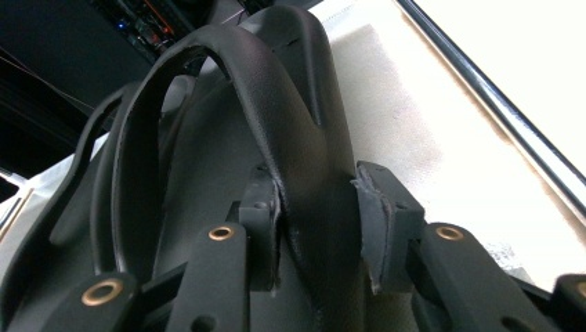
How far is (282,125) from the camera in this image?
9.5 cm

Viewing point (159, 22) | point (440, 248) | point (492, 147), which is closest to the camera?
point (440, 248)

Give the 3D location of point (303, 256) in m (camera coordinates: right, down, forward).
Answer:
(0.003, 0.025, 0.084)

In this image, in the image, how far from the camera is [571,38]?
134 millimetres

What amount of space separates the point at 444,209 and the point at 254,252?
3.17 inches

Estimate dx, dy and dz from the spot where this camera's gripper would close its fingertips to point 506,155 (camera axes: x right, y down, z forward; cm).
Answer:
(7.6, -1.1, 0.6)

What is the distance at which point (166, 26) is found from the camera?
70.75 inches

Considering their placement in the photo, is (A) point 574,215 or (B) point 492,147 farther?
(B) point 492,147

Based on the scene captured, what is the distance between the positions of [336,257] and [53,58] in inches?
62.74

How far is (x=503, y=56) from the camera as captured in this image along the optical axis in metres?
0.15

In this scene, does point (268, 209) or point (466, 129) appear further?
point (466, 129)

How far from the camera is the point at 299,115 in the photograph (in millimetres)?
103

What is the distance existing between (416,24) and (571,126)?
110 mm

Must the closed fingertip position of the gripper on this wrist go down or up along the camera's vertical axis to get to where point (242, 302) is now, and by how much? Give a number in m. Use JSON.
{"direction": "down", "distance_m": 0.017}

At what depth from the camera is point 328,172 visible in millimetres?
98

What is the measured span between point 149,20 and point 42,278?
6.268ft

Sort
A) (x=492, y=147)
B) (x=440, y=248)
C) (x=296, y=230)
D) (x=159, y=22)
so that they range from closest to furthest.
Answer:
(x=440, y=248)
(x=296, y=230)
(x=492, y=147)
(x=159, y=22)

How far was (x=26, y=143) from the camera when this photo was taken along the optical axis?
4.134 ft

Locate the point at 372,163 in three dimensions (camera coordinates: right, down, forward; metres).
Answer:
(0.028, -0.001, 0.104)

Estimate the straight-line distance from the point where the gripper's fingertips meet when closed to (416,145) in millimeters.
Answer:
58

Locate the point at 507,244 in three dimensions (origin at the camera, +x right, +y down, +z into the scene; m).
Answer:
(0.073, 0.027, 0.101)

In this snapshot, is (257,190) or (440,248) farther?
(257,190)

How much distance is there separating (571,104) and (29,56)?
162.5cm

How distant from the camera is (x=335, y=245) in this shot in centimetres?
9.0

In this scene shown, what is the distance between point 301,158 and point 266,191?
1.7cm

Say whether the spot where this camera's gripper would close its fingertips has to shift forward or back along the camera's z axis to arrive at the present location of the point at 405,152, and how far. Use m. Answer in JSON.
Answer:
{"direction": "forward", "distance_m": 0.028}

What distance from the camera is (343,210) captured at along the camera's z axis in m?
0.10
